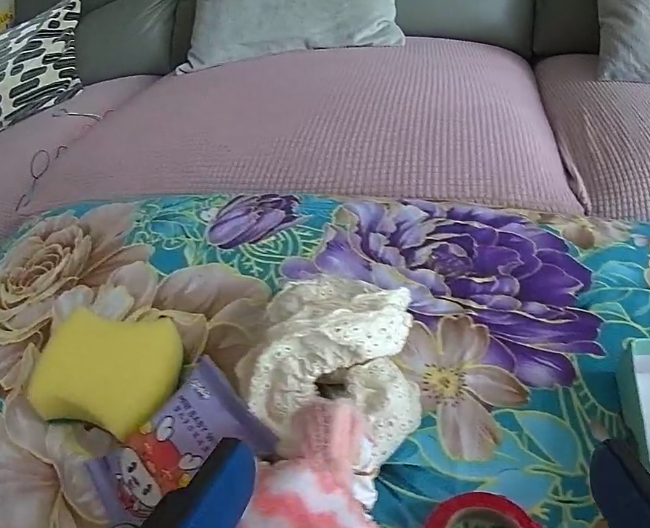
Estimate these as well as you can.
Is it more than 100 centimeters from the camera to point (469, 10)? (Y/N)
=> N
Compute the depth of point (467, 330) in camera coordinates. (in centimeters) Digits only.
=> 24.2
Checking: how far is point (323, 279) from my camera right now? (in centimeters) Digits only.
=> 27.0
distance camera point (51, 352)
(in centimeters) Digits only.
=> 24.3
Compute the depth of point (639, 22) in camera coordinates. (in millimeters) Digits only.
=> 482
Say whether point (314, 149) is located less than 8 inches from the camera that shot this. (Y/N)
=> N
